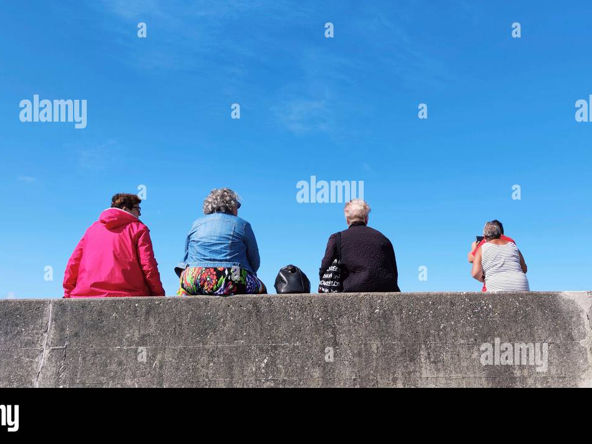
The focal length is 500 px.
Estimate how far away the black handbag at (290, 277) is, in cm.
470.3
